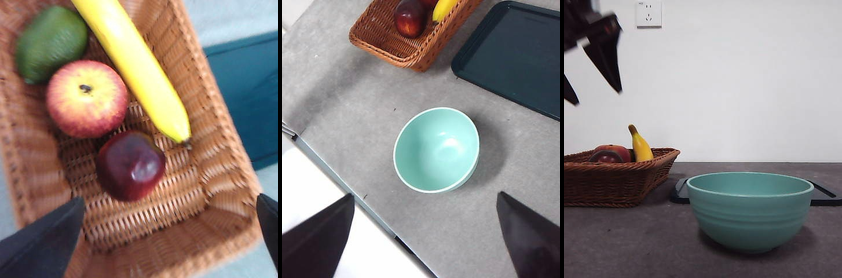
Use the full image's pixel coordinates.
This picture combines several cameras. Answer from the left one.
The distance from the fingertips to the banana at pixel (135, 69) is 6.7 inches.
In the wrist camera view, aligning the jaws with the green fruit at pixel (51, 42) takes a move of 4.4 inches to the left and 2.7 inches up.
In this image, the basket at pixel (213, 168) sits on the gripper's right.
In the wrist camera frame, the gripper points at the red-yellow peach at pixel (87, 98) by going up.
